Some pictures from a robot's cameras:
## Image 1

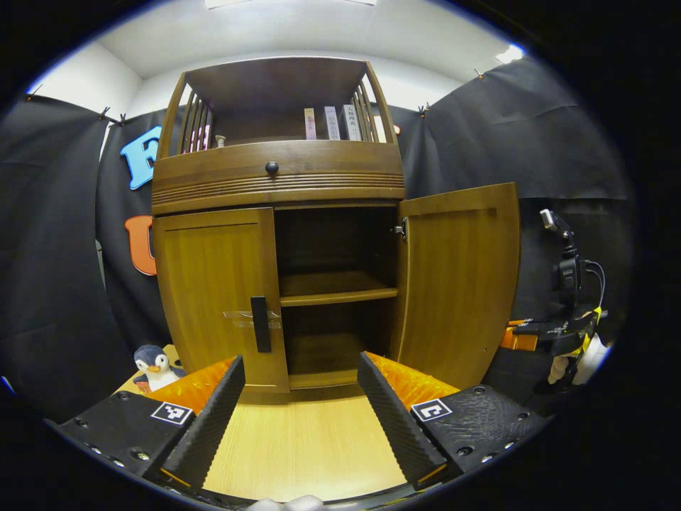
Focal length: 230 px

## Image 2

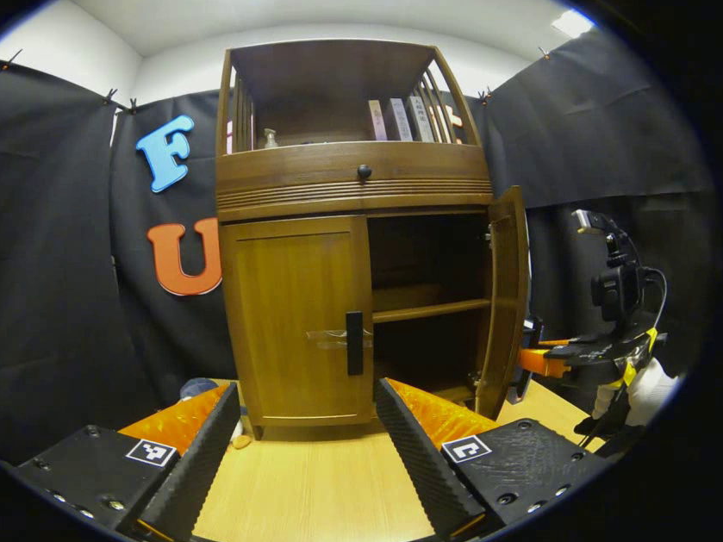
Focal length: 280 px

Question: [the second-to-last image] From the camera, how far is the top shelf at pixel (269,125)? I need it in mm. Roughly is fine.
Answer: 711

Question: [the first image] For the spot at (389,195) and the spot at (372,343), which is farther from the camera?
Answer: spot at (372,343)

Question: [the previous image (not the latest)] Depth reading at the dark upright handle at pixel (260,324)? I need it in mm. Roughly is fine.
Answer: 403

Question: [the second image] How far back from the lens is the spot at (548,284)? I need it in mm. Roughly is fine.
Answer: 915

